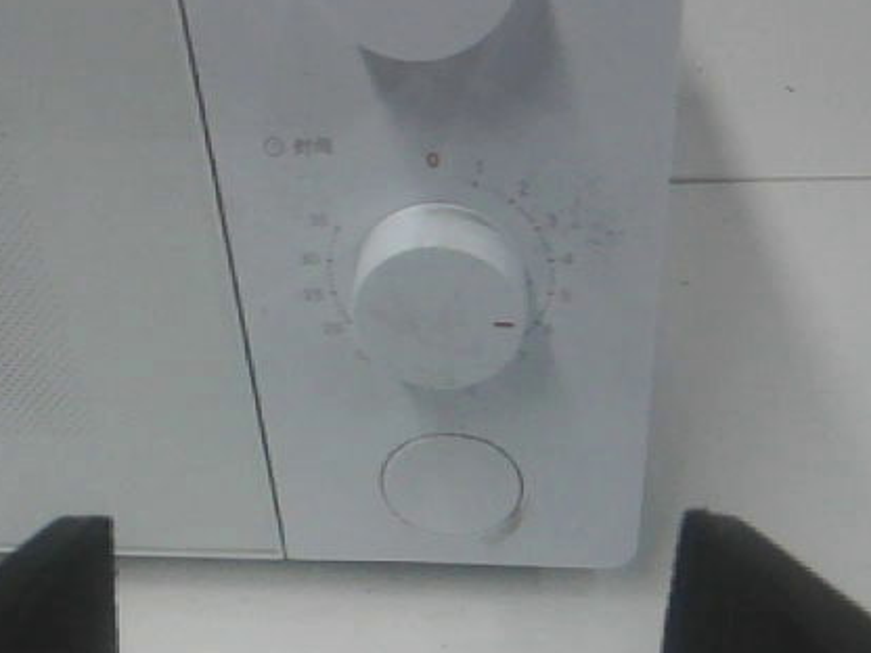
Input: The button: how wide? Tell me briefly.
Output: The button: about 3.6 cm.
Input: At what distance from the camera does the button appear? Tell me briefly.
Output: Looks like 26.7 cm.
